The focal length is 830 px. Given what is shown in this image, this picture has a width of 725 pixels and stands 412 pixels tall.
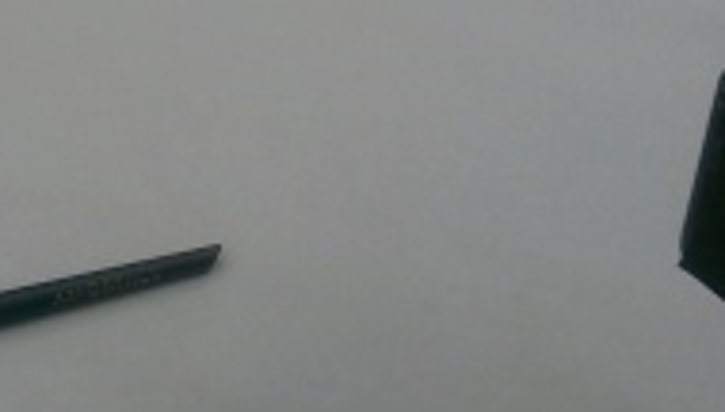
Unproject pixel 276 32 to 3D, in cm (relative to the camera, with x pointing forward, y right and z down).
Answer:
(25.4, -2.7, -5.4)

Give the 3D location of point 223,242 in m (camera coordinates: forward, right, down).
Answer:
(0.193, -0.033, 0.008)

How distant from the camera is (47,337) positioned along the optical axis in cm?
17.0

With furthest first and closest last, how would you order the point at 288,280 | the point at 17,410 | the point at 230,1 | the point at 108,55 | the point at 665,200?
the point at 230,1
the point at 108,55
the point at 665,200
the point at 288,280
the point at 17,410

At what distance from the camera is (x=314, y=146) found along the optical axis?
21.9 cm

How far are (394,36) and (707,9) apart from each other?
0.101 m

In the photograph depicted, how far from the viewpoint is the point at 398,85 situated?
24.0cm

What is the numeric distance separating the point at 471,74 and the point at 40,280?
0.134 m

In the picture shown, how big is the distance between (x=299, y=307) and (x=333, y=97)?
0.241ft

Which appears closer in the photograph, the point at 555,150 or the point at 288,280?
the point at 288,280

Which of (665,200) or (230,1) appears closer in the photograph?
(665,200)

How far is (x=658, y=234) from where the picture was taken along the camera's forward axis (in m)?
0.205

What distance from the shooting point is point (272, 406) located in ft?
0.541

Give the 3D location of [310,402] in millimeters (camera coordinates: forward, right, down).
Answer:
(167, -11, 38)

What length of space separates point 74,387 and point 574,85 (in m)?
0.159

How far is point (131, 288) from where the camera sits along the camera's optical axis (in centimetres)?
18.1

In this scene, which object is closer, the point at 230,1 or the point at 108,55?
the point at 108,55

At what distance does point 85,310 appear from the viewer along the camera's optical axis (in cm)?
17.5

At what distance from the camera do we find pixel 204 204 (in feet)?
0.658

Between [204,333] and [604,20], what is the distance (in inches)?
6.58

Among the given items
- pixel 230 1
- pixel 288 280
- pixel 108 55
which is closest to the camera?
pixel 288 280

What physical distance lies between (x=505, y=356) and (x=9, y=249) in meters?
0.111

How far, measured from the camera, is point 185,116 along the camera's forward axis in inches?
8.76
